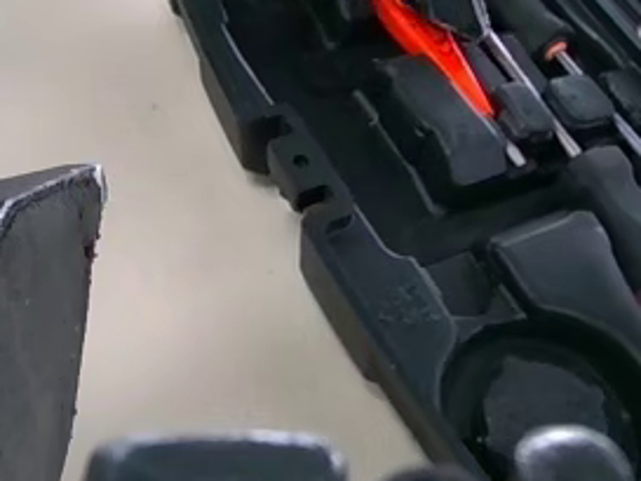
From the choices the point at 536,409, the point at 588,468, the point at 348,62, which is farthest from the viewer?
the point at 348,62

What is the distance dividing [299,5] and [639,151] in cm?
12.3

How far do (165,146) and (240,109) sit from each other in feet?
0.092

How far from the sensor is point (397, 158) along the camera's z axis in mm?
290

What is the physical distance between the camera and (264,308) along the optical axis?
0.250m

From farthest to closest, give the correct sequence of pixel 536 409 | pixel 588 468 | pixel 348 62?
pixel 348 62 > pixel 536 409 > pixel 588 468

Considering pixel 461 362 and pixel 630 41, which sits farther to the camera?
pixel 630 41

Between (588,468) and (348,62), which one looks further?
(348,62)

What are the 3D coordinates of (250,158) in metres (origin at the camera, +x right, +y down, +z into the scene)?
(-0.021, -0.024, 0.270)

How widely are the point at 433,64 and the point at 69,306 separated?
21.9cm

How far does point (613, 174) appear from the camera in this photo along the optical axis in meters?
0.274

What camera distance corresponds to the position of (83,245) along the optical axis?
0.328ft

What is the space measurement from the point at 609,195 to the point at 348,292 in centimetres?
9.0

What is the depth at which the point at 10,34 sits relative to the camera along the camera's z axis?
293 mm

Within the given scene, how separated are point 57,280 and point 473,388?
0.162m

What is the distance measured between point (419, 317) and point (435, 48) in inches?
4.17

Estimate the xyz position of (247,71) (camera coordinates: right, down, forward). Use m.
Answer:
(-0.022, -0.051, 0.275)

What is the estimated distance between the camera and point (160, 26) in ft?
1.004

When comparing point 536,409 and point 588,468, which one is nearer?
point 588,468

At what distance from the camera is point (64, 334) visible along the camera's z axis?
90mm

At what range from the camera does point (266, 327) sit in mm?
247

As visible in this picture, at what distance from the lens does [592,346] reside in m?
0.246

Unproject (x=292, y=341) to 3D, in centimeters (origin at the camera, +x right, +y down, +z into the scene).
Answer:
(-0.7, 2.6, 24.6)
